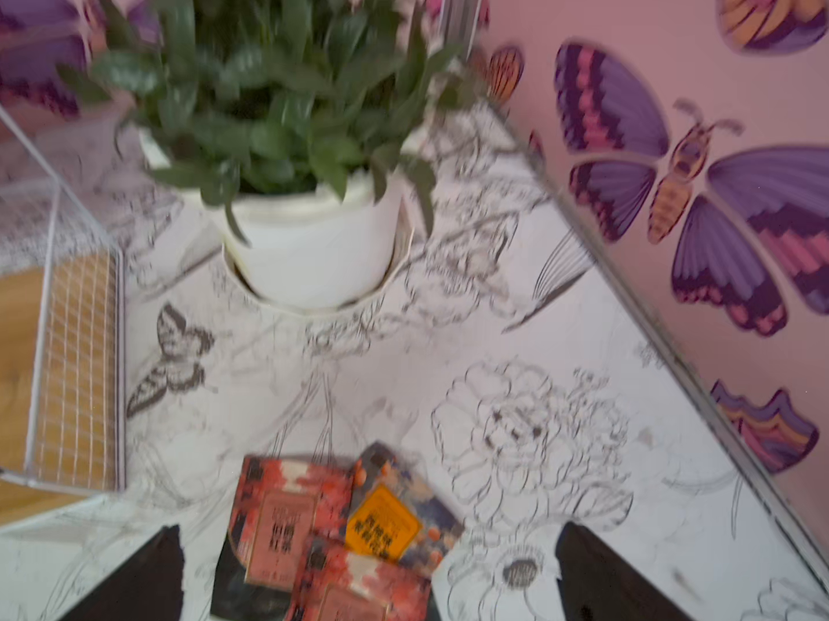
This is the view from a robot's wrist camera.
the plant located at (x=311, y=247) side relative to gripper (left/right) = left
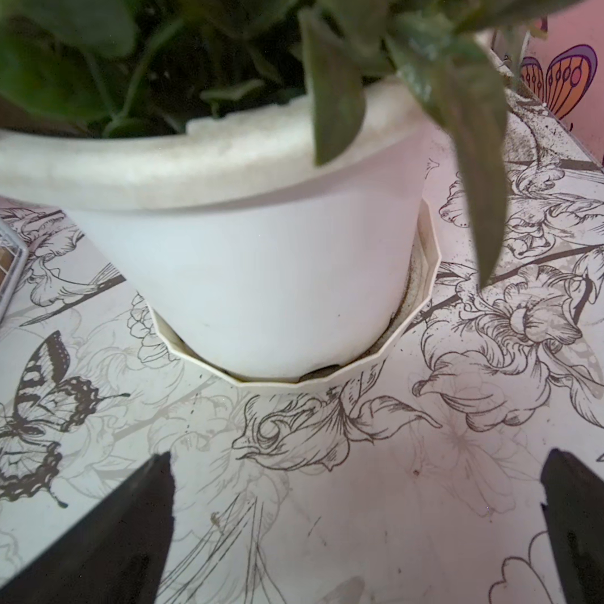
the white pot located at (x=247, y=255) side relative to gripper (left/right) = left
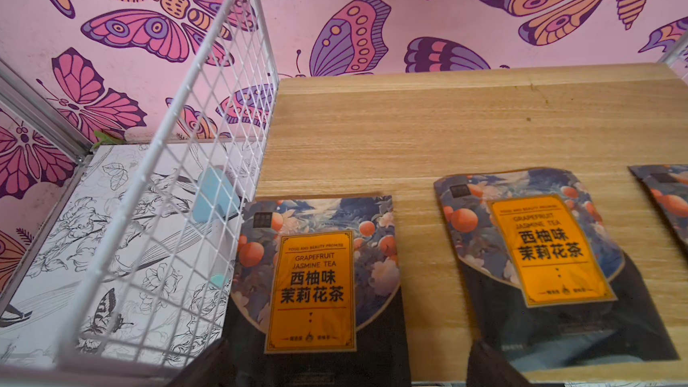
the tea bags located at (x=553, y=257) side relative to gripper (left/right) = right
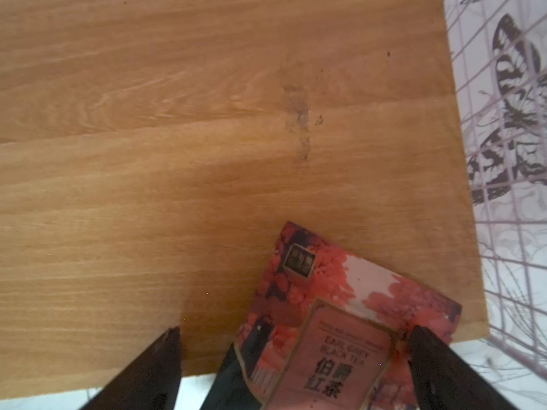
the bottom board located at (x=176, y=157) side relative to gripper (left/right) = left
